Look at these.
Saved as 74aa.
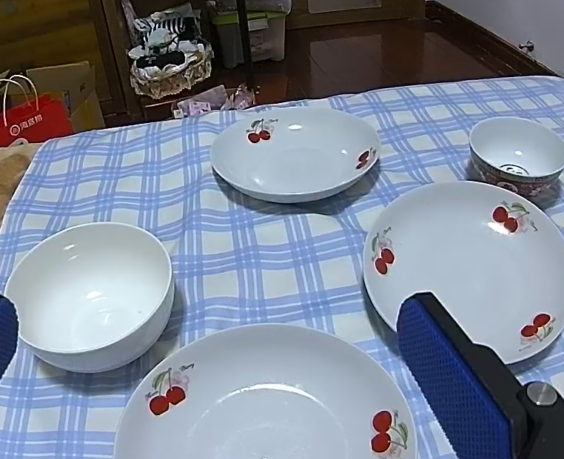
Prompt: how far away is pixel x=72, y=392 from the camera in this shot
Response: That's 30.9 centimeters.

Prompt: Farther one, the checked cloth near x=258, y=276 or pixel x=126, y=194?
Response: The farther one is pixel x=126, y=194.

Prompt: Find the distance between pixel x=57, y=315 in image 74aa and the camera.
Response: About 34.7 centimeters from the camera.

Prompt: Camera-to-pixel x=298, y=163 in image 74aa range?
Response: That's 50.8 centimeters.

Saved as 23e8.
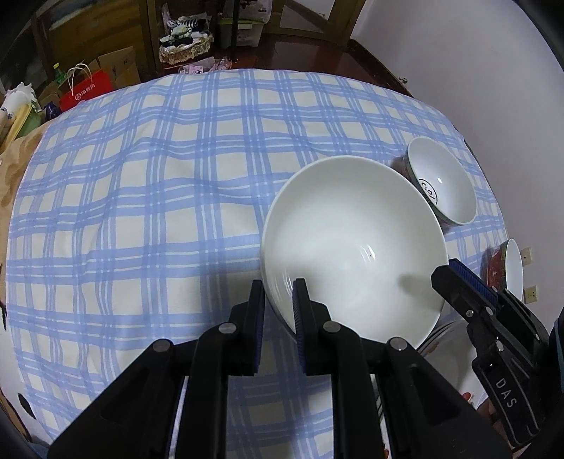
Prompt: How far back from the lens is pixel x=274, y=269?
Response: 12.7 centimeters or so.

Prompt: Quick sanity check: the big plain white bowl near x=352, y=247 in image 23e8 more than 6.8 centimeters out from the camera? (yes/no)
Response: Yes

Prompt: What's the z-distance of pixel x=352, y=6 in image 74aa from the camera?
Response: About 209.9 centimeters.

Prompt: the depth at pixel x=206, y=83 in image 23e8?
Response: About 22.9 centimeters from the camera.

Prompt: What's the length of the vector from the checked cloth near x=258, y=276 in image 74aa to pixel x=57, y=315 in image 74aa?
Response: It's about 17.4 centimeters.

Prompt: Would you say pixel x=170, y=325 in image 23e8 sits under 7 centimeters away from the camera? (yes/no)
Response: No

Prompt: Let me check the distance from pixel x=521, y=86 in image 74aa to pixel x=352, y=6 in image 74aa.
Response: ~173.4 centimeters

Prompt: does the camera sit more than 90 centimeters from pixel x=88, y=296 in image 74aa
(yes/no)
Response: No

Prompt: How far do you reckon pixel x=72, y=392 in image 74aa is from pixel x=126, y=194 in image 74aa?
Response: Around 24.2 centimeters.

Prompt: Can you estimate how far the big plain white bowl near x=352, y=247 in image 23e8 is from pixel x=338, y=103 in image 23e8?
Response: approx 20.6 centimeters

